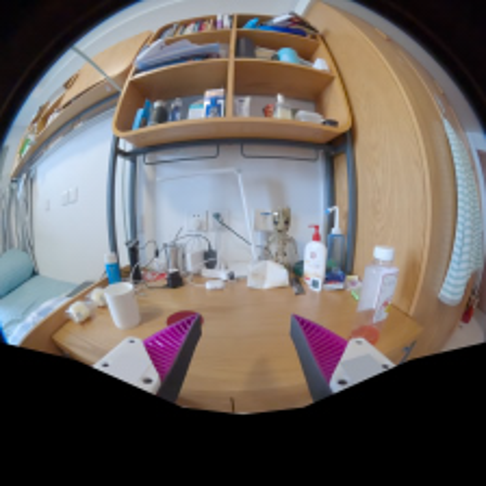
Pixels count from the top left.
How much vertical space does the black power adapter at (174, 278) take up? 4.8 centimetres
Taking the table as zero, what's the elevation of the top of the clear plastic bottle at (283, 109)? 61.5 centimetres
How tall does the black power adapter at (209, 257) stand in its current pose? 9.3 centimetres
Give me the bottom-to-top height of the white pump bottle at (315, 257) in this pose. 13.9 centimetres
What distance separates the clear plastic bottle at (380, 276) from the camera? 23.3 centimetres
